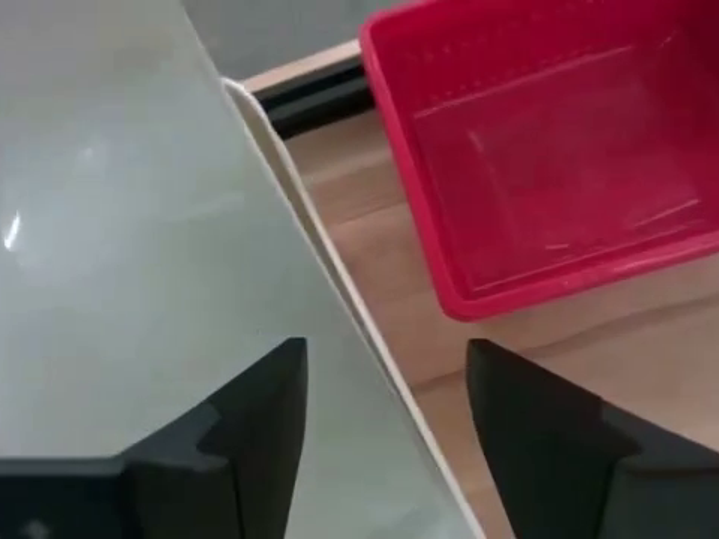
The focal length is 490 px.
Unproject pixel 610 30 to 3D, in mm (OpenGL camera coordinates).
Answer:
(119, 114, -234)

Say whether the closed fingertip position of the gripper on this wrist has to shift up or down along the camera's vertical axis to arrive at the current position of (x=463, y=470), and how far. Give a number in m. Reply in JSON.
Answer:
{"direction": "down", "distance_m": 0.068}

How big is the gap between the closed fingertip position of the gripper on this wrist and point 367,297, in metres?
0.126

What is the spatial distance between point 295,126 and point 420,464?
17.6 centimetres

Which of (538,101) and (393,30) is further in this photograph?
(538,101)

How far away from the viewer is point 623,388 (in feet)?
0.700

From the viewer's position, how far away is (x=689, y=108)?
0.237 metres

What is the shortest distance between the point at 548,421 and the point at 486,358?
2.3cm

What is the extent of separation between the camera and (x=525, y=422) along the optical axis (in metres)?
0.079

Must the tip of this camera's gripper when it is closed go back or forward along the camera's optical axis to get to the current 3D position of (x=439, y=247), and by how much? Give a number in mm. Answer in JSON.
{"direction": "forward", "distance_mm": 57}

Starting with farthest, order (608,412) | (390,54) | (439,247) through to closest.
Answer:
(390,54), (439,247), (608,412)

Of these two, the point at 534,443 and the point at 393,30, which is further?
the point at 393,30

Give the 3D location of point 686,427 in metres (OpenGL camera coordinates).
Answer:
(0.139, -0.067, -0.207)

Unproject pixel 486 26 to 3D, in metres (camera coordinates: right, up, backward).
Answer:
(0.054, 0.105, -0.210)

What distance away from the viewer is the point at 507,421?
0.280 feet

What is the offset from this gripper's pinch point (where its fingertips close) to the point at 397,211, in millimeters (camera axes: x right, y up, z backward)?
(12, 49, -134)

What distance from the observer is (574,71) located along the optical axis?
0.248m

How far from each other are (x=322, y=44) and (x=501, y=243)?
147mm

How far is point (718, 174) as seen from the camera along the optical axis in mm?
228

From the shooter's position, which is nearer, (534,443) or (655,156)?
(534,443)

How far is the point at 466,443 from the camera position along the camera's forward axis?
0.706ft

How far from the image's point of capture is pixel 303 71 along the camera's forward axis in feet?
0.841

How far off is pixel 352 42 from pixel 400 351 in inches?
6.55

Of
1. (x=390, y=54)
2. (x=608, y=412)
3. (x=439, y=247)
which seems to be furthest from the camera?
(x=390, y=54)

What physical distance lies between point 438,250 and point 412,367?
3.10 inches

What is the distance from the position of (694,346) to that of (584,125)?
0.114 m

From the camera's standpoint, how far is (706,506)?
0.045 metres
